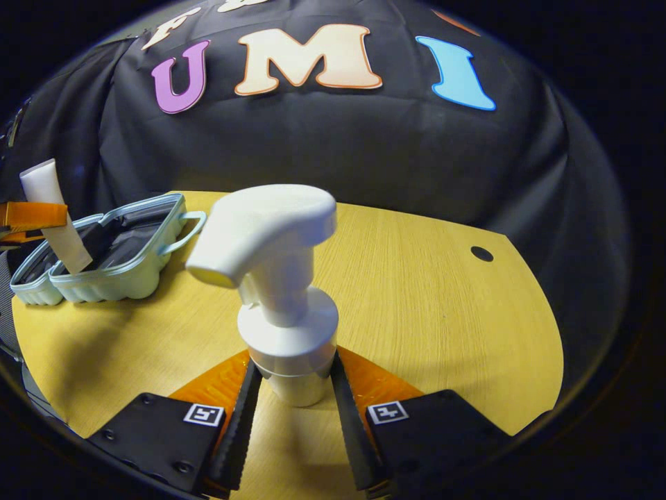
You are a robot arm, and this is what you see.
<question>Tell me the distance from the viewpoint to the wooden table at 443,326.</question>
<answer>The wooden table at 443,326 sits about 0.259 m away.</answer>
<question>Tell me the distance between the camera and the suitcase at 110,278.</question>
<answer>Approximately 0.203 m.</answer>
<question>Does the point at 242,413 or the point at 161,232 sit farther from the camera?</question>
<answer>The point at 161,232 is further.</answer>
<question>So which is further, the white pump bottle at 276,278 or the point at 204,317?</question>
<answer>That would be the point at 204,317.</answer>
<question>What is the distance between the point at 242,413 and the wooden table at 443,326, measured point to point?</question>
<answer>Roughly 0.272 m.</answer>
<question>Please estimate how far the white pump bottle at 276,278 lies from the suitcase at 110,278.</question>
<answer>Around 0.336 m, point to point.</answer>
